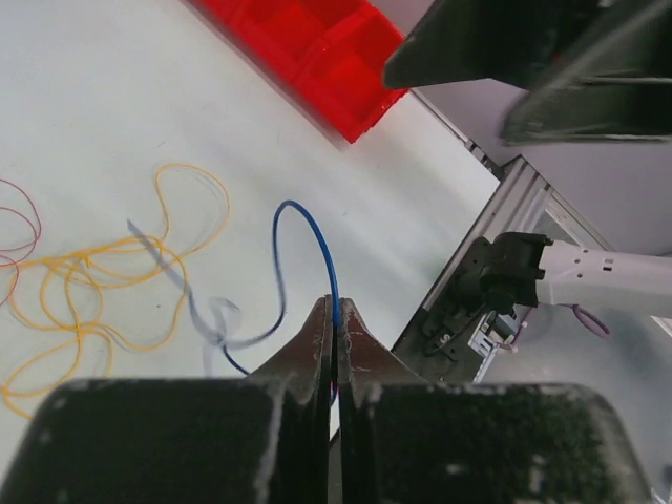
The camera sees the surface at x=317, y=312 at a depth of 12.6 centimetres.
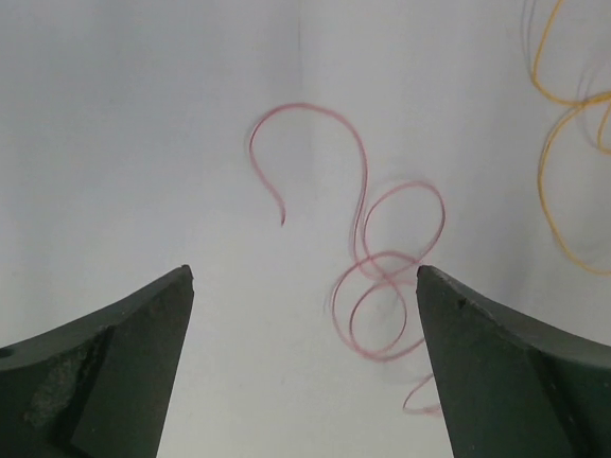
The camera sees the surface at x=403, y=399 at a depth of 36.4 centimetres.
